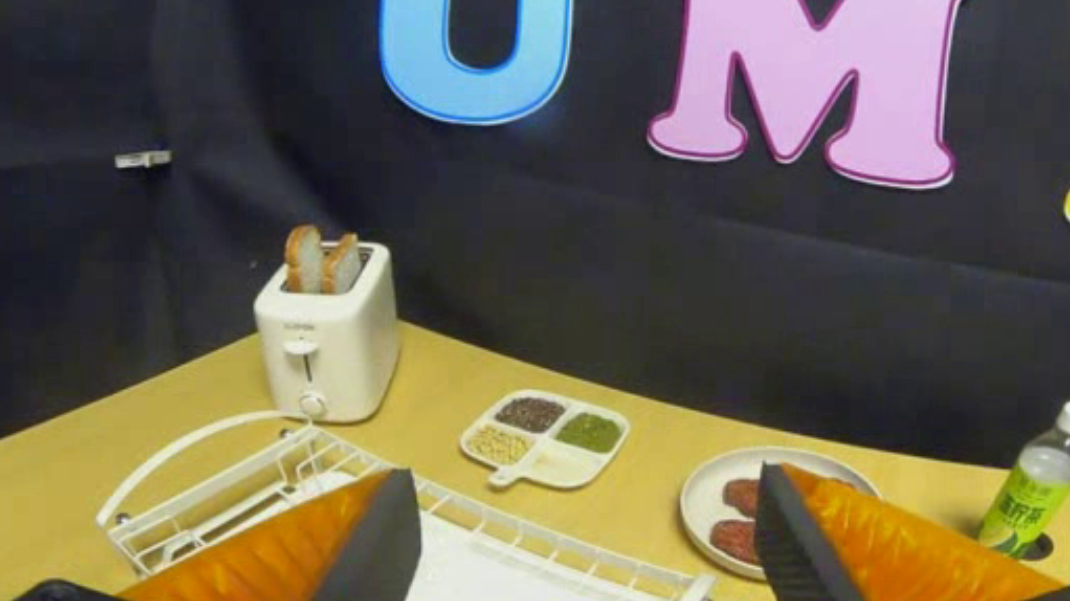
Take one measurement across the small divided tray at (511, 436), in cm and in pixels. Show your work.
True size ≈ 16.6 cm
Edges: (461, 439), (625, 439)
Apparent size = 625 - 461 = 164 px
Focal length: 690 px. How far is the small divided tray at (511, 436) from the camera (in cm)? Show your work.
Depth = focal length × true size / apparent size = 690 × 16.6 / 164 = 69.8 cm
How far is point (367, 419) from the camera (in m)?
0.681
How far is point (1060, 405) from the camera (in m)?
0.681
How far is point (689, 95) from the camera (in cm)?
76.8
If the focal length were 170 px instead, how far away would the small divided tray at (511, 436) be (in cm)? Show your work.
Depth = focal length × true size / apparent size = 170 × 16.6 / 164 = 17.2 cm
